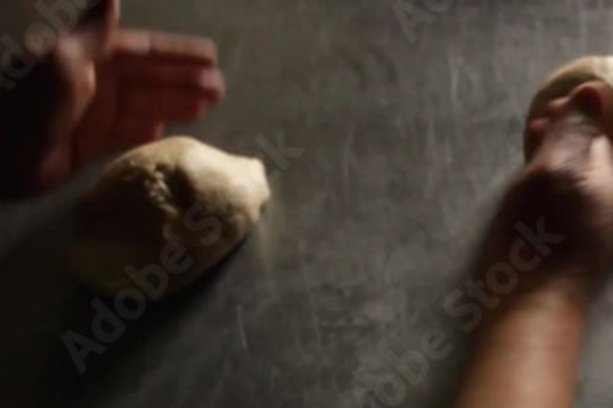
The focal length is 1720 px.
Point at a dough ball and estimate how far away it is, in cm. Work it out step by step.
Location: (165, 216)
Edge pixels: (72, 265), (261, 167)
Apparent span = sqrt((261 - 72)^2 + (265 - 167)^2) = 213 px
True span ≈ 13.5 cm
Distance from the camera = focal length * true span / apparent span = 1720 * 13.5 / 213 = 109.0 cm
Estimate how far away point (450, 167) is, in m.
1.16
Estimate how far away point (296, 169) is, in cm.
116.6
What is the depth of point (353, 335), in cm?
107.9
